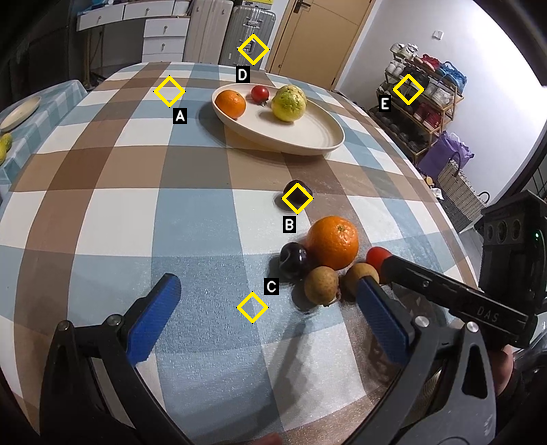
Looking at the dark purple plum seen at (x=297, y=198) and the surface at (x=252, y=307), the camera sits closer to the surface at (x=252, y=307).
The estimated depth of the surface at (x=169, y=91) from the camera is 287 mm.
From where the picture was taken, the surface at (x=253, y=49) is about 1314 mm away.
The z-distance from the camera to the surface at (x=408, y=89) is 1204 mm.
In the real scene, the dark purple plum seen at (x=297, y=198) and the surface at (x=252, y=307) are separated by 99 mm, point to point.
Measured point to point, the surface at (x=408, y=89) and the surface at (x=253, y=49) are 1307 mm apart.
